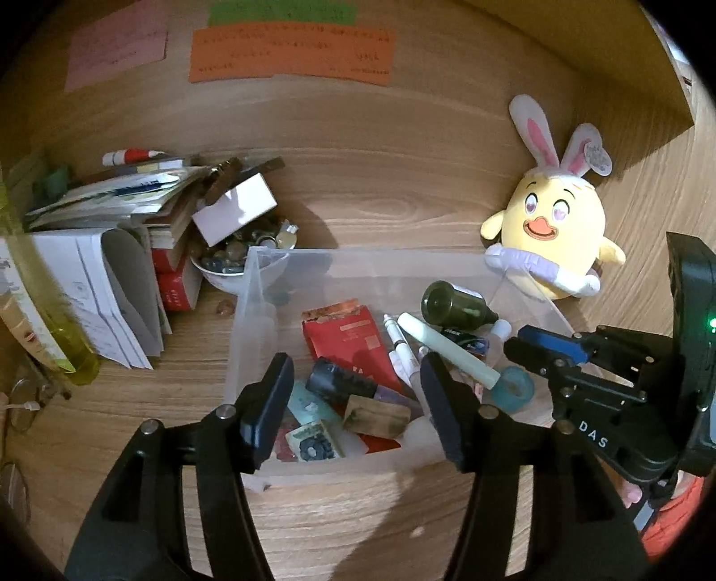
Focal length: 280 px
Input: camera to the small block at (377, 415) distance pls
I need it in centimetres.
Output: 15.5 centimetres
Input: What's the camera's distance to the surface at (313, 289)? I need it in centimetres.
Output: 23.4 centimetres
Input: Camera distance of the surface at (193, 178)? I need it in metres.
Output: 0.181 metres
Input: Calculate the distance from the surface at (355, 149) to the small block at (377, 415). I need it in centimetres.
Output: 26.0 centimetres
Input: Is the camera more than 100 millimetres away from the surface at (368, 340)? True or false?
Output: true
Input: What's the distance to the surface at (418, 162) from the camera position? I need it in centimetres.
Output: 30.1 centimetres
